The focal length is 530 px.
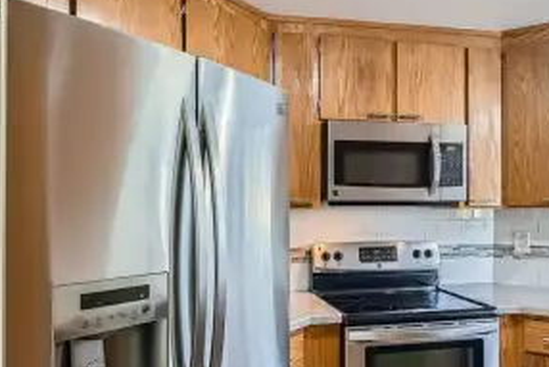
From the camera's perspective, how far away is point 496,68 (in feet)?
9.12

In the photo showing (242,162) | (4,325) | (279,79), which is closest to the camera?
(4,325)

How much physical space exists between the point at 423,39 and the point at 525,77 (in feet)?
1.85

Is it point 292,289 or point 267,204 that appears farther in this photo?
point 292,289

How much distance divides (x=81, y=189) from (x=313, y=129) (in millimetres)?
1655

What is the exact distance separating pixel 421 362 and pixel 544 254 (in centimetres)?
110

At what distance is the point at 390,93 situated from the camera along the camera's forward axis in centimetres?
267

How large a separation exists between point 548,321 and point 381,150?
43.0 inches

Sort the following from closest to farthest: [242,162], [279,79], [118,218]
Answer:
[118,218] < [242,162] < [279,79]

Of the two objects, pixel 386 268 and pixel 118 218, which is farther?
pixel 386 268

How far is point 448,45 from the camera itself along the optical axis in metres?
2.74

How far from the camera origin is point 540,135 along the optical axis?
2.65 metres

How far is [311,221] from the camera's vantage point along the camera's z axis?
279cm

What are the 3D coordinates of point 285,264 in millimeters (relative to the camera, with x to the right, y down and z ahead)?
(37, 254, 1626)

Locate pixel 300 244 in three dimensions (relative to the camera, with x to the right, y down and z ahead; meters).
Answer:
(0.14, 0.33, 2.75)

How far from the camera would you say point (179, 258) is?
1215 mm

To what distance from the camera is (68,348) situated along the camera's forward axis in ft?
3.50

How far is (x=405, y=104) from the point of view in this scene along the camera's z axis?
2.68 m

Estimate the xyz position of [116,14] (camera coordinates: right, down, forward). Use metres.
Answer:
(-0.52, -0.56, 1.83)

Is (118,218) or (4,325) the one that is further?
(118,218)

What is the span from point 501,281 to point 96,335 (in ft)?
8.23

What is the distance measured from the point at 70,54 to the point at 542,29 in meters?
2.42

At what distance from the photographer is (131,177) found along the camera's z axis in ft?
3.68
